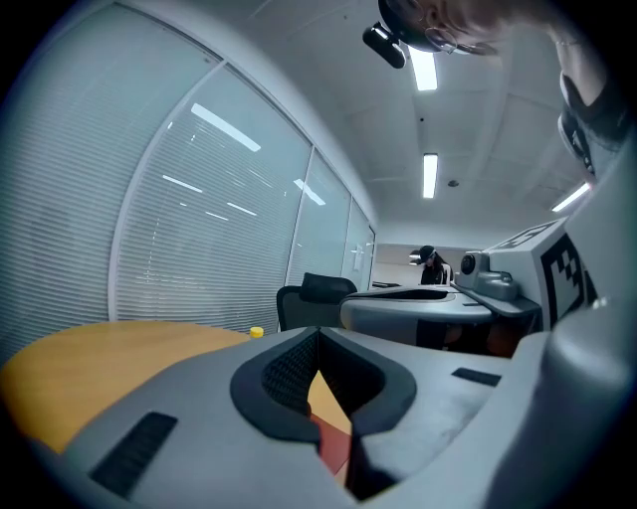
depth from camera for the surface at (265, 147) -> about 91.8cm
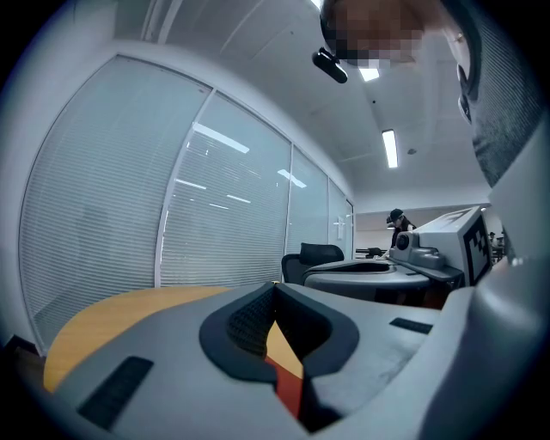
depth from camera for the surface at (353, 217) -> about 336.7cm
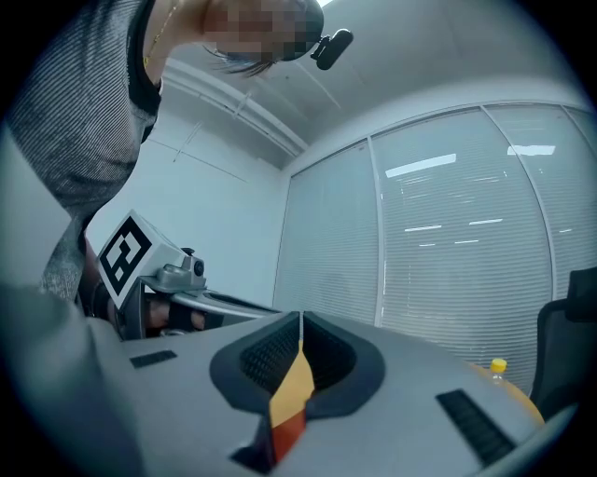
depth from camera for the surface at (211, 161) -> about 130.5cm
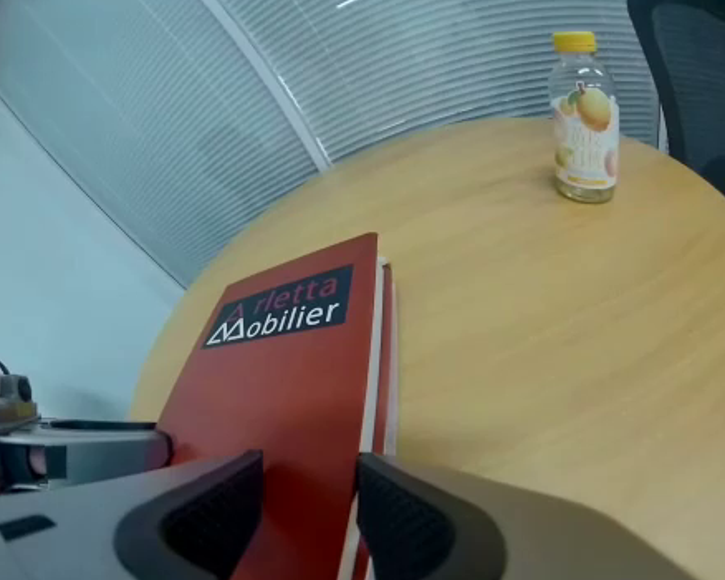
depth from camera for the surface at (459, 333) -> about 19.4cm
